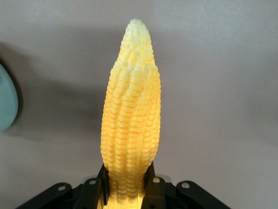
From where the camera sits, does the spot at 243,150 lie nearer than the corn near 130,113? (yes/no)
No.
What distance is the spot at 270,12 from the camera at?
27.6 cm.
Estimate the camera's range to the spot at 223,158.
40.6 cm.
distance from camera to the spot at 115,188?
12.8 cm.
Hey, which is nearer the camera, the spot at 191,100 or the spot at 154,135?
The spot at 154,135.
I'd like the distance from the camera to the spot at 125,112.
11.2 cm.
